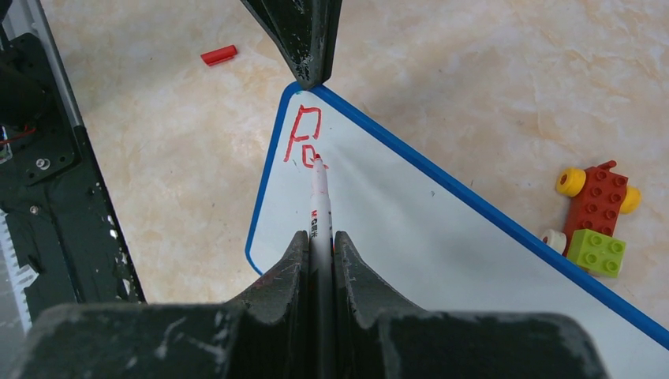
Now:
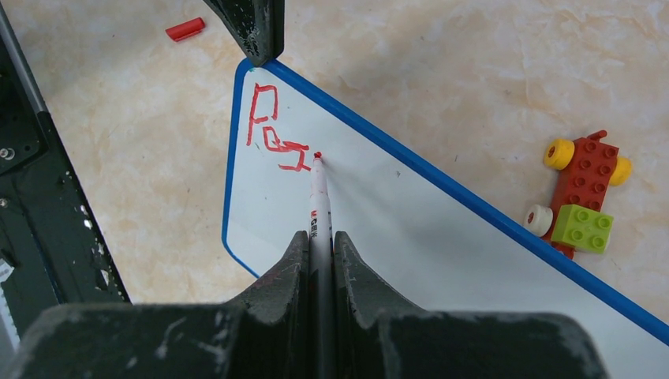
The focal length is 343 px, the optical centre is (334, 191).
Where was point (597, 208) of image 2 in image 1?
[609, 234]
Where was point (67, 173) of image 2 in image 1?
[97, 184]
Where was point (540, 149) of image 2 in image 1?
[553, 177]
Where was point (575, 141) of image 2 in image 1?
[586, 170]
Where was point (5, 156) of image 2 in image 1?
[41, 166]
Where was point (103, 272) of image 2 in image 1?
[125, 282]
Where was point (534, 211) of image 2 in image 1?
[548, 235]
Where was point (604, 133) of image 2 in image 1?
[614, 163]
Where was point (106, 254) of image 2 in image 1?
[129, 264]
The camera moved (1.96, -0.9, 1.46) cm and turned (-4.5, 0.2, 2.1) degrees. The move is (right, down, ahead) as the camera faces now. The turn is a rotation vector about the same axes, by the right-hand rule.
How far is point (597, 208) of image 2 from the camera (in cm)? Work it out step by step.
Same point in image 1: (609, 234)
Lens distortion: small
With the camera's turn undone = (609, 234) rotated by (4.5, -0.2, -2.1) degrees = (606, 197)
Shift in y = 197 − 208 = -11 px
Pixels from centre = 197 − 191 = 6 px
Depth = (focal length × move down − pixels from centre × move ahead) ÷ shift = (343 × (-0.9) − 6 × 1.46) ÷ (-11) = (-308.7 − 8.76) ÷ (-11) = -317.46 ÷ (-11) = 28.9 cm
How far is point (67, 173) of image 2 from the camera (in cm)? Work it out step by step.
Same point in image 1: (97, 184)
Lens distortion: small
With the camera's turn undone = (97, 184) rotated by (4.5, -0.2, -2.1) degrees = (94, 166)
Shift in x = 94 − 67 = 27 px
Pixels from centre = 94 − 334 = -240 px
Depth = (focal length × move right − pixels from centre × move ahead) ÷ shift = (343 × 1.96 − (-240) × 1.46) ÷ 27 = (672.28 − (-350.4)) ÷ 27 = 1022.68 ÷ 27 = 37.9 cm
